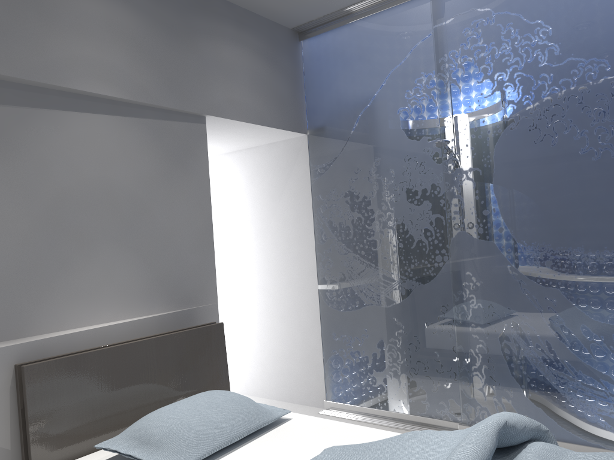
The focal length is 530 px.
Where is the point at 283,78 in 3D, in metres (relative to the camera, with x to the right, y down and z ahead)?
(-0.16, -1.05, 3.70)

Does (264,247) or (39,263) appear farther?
(264,247)

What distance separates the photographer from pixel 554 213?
2.80 metres

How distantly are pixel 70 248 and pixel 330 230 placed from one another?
1.81 m

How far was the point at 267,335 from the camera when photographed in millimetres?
4184

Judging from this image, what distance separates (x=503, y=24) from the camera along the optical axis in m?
2.94

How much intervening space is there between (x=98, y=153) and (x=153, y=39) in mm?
713

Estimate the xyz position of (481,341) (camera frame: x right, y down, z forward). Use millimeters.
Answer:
(1005, 642, 3069)

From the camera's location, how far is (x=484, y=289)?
9.99 ft

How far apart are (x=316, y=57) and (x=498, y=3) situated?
130 centimetres

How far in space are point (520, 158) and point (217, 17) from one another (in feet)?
6.42

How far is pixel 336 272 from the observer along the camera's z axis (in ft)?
12.2

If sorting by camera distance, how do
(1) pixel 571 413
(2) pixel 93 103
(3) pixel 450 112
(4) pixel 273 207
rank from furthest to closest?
(4) pixel 273 207 > (3) pixel 450 112 > (1) pixel 571 413 > (2) pixel 93 103

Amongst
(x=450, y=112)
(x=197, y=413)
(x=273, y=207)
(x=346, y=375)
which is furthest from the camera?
(x=273, y=207)

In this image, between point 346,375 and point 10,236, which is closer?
point 10,236

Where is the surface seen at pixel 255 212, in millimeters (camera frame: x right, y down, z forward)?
(-408, -136, 4228)

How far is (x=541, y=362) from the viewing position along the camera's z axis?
9.40 ft

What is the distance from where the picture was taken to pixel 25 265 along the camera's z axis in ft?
7.49

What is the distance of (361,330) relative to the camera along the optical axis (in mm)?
3609

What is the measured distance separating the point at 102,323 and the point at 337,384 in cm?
182

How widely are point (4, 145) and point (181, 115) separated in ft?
3.22

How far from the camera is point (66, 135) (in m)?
2.46

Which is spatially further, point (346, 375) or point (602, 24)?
point (346, 375)
